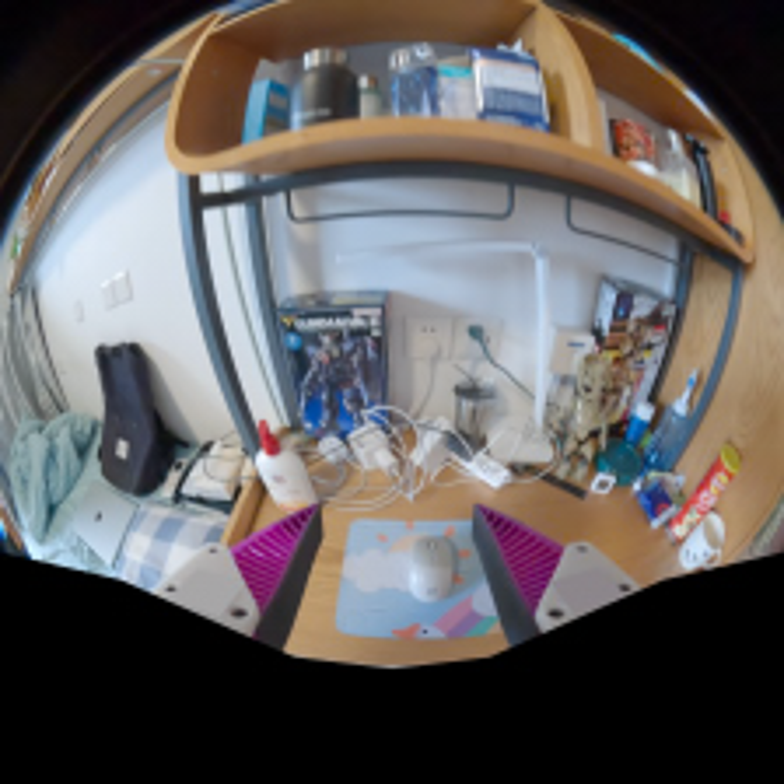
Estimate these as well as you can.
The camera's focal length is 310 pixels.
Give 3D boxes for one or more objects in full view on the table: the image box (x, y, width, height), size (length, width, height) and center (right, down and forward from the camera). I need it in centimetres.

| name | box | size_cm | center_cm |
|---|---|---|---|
| white bottle with red cap | [256, 420, 62, 91] | [8.0, 3.6, 15.6] | [-16.8, 15.0, 46.7] |
| white power strip | [452, 452, 59, 38] | [10.7, 3.4, 4.5] | [16.7, 15.0, 53.7] |

